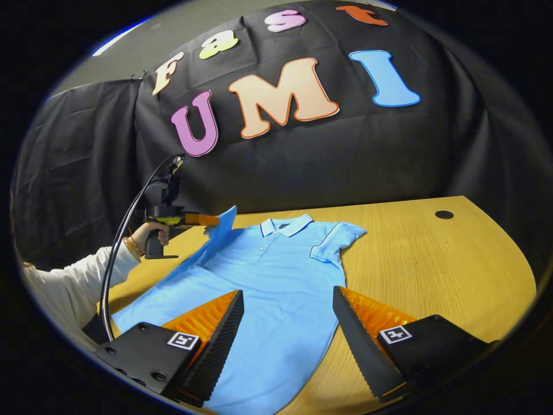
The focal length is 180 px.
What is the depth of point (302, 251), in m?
0.412
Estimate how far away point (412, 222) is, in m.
0.397
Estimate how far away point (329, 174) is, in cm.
61.2
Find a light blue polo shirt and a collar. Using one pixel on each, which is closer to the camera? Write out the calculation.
Light blue polo shirt: pixel (271, 260), depth ~ 39.9 cm
Collar: pixel (297, 223), depth ~ 56.0 cm
Comparison: 39.9 < 56.0
Answer: light blue polo shirt
